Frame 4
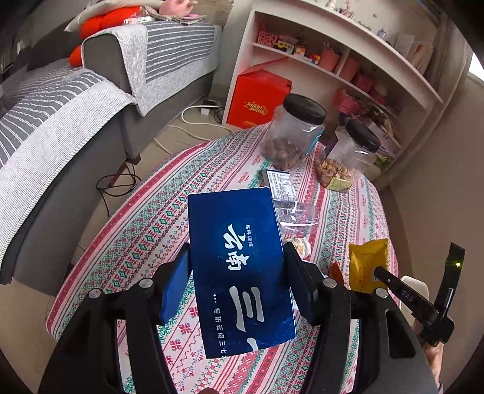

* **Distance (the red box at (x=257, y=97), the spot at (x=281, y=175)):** 61.7 centimetres
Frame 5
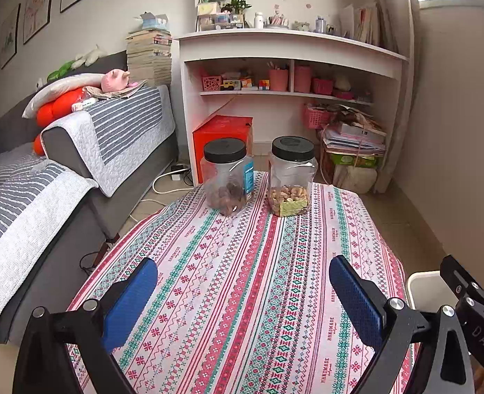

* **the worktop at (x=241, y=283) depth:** 35.5 centimetres
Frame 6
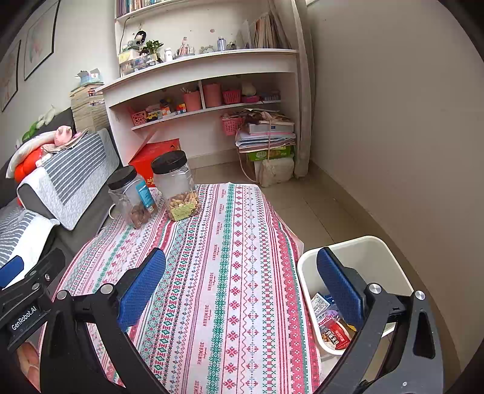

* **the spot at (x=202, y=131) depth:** 125.5 centimetres
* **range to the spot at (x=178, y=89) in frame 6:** 101.0 centimetres
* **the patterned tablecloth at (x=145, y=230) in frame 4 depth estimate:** 26.6 centimetres
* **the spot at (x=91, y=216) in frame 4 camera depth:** 47.7 centimetres
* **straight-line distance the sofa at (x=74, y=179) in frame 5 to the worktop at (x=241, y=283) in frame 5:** 55.9 centimetres
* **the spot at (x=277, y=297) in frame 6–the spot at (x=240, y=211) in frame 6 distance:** 24.8 centimetres
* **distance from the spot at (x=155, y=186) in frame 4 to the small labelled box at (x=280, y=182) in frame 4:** 24.4 centimetres
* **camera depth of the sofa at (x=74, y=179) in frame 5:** 49.4 centimetres
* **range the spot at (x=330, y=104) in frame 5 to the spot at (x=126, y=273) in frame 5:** 124.5 centimetres
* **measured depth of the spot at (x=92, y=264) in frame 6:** 36.3 centimetres
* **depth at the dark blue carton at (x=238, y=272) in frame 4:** 10.1 centimetres
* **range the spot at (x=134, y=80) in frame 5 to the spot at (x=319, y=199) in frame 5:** 105.5 centimetres
